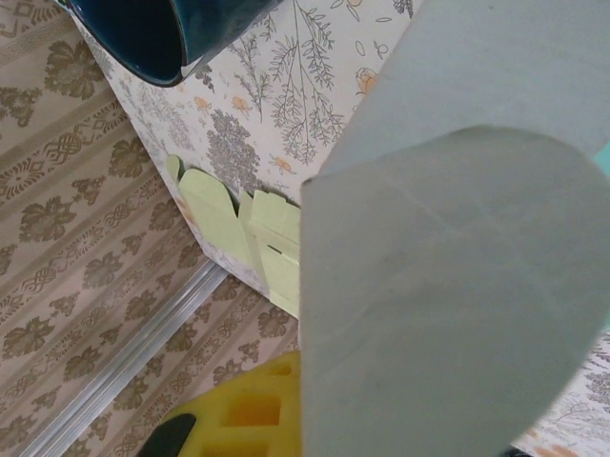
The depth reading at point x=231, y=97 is 12.1 inches.
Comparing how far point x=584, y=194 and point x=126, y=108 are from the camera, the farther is point x=126, y=108.
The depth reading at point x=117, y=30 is 7.3 inches.
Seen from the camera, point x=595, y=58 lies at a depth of 5.3 inches.
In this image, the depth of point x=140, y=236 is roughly 24.7 inches.
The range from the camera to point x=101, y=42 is 7.2 inches.
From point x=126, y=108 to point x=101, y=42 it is 12.3 inches.
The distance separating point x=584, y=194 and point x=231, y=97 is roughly 10.1 inches.
